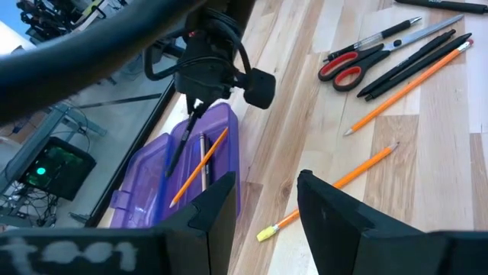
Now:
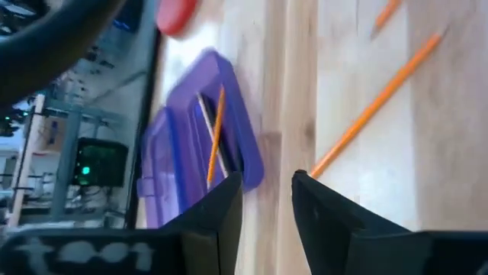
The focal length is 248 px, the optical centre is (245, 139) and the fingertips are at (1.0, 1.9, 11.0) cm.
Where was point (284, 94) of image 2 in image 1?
[273, 155]
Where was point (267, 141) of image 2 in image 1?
[248, 188]
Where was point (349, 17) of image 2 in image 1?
[336, 116]
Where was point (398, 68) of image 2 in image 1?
[360, 162]
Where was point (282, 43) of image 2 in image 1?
[283, 117]
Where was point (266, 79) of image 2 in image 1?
[263, 139]
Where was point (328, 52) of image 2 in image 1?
[315, 135]
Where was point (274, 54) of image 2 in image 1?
[274, 123]
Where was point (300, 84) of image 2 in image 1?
[289, 152]
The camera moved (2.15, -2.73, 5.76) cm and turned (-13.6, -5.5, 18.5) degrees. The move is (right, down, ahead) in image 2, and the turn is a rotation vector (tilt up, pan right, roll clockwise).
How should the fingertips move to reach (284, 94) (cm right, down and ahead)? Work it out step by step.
Match in image 1: (273, 155)
Lens distortion: small
Corrected for the turn = (273, 155) rotated by (13.6, 5.5, -18.5) degrees = (292, 82)
Disparity in y = 82 - 94 = -12 px
Pixels from centre = 82 - 139 = -57 px
Depth = (focal length * move down - pixels from centre * move ahead) / disparity = (248 * (-2.73) - (-57) * 5.76) / (-12) = (-677.04 - (-328.32)) / (-12) = -348.72 / (-12) = 29.1 cm
Right of the camera = (x - centre x) * depth / focal length = (284 - 245) * 29.1 / 248 = 4.6 cm
Down from the camera = (y - centre y) * depth / focal length = (94 - 139) * 29.1 / 248 = -5.3 cm
Offset = (right, down, depth) - fingertips = (4.6, -5.3, 29.1) - (1.0, 1.9, 11.0) = (3.6, -7.2, 18.1) cm
Between the fingers? no
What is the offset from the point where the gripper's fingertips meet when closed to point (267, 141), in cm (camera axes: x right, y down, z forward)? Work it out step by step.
Match in image 1: (248, 188)
Lens distortion: small
Corrected for the turn = (248, 188) rotated by (13.6, 5.5, -18.5) degrees = (277, 122)
Disparity in y = 122 - 141 = -19 px
Pixels from centre = 122 - 139 = -17 px
Depth = (focal length * move down - pixels from centre * move ahead) / disparity = (248 * (-2.73) - (-17) * 5.76) / (-19) = (-677.04 - (-97.92)) / (-19) = -579.12 / (-19) = 30.5 cm
Right of the camera = (x - centre x) * depth / focal length = (267 - 245) * 30.5 / 248 = 2.7 cm
Down from the camera = (y - centre y) * depth / focal length = (141 - 139) * 30.5 / 248 = 0.2 cm
Offset = (right, down, depth) - fingertips = (2.7, 0.2, 30.5) - (1.0, 1.9, 11.0) = (1.7, -1.7, 19.5) cm
Between the fingers? no
